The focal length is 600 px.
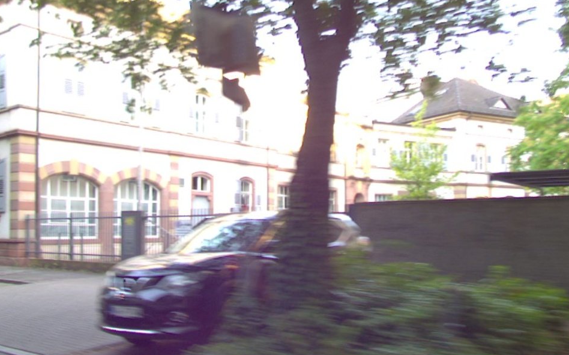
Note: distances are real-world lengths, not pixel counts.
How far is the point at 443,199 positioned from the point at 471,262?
1.18m

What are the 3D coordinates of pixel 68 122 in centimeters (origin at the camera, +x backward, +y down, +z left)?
(-2120, -195, 781)

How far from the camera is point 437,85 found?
11.0 metres

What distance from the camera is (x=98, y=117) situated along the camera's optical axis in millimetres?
22276

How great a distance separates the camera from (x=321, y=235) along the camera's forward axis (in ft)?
17.9

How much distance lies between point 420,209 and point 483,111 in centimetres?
3637

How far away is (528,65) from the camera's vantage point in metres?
9.63

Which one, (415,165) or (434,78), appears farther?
(415,165)

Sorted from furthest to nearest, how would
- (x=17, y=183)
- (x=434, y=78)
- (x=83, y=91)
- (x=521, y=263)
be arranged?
(x=83, y=91) → (x=17, y=183) → (x=434, y=78) → (x=521, y=263)

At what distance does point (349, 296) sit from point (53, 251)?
17.3 meters

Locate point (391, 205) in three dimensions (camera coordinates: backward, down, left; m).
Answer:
(-40.93, 1.91, -7.15)

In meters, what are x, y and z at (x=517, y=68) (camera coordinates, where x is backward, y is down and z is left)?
(-9.93, -1.66, -3.67)

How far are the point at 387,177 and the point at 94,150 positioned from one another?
2345 cm

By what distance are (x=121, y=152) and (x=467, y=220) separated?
1571cm

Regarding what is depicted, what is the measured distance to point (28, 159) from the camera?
19.7m

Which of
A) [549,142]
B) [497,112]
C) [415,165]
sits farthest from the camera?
[497,112]

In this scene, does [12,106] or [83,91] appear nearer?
[12,106]

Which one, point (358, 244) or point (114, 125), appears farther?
point (114, 125)

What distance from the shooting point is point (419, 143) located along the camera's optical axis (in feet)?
140

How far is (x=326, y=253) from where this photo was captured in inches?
213

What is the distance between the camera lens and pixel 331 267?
213 inches

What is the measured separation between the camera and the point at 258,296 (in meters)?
6.83

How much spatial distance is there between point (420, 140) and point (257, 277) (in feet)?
125
